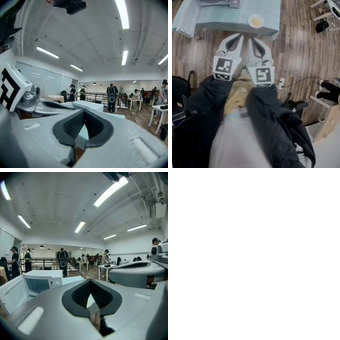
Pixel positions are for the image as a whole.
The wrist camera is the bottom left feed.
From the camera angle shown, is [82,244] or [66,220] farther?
[82,244]

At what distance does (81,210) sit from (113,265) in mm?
3306

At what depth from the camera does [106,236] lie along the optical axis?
4.42 m

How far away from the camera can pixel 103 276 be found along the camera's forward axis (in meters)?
2.62

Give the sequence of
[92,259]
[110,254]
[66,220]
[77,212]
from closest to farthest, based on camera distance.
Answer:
[77,212], [66,220], [110,254], [92,259]

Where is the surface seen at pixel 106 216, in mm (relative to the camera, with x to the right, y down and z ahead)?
(1195, -2212, 2145)

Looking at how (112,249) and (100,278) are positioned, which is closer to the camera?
(100,278)

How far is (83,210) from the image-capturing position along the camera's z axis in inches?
81.26

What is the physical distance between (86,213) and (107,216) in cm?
118.6

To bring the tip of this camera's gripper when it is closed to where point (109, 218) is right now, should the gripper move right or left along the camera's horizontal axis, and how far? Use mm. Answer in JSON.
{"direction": "right", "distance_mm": 1429}

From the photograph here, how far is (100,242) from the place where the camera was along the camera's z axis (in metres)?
5.37

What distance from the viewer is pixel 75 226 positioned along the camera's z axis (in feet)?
11.49

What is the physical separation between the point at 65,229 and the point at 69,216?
4.834 ft

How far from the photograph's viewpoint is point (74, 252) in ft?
19.83

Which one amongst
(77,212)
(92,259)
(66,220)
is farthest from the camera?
(92,259)

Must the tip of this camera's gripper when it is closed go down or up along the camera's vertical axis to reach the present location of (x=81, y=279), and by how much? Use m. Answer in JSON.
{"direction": "down", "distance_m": 0.414}

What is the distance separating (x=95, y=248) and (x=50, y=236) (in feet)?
13.86

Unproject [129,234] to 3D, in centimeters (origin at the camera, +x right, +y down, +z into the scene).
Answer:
(392.2, -192.4, 309.9)

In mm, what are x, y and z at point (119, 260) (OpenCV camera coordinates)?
(3322, 404, 3938)

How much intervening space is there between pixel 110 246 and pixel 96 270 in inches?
123.38

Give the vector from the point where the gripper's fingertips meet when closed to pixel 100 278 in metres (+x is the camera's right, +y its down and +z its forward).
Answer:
(0.891, 1.192, 2.405)

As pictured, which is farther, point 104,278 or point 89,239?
point 89,239

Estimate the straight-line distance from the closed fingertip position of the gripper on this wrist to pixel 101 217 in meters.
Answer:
3.19

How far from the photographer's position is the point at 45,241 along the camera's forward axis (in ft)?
10.56

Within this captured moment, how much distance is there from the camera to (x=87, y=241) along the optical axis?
4.67 m

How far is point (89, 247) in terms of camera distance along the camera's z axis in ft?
15.72

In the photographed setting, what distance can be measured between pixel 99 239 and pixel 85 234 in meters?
1.83
